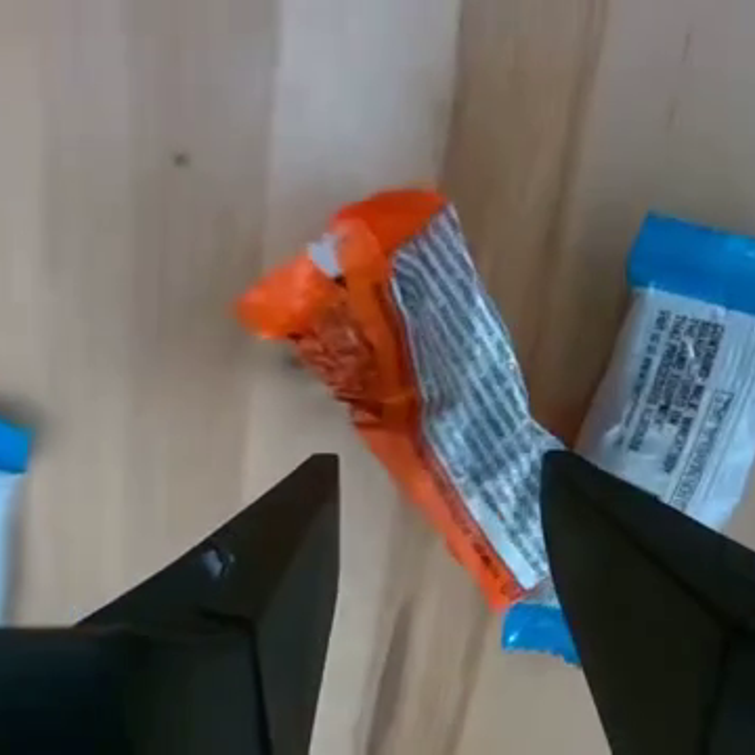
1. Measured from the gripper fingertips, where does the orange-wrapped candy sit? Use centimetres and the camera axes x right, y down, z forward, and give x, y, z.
[-0.7, -1.2, 0.6]
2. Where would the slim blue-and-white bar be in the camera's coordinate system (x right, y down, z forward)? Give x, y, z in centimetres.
[5.4, 0.0, 12.0]
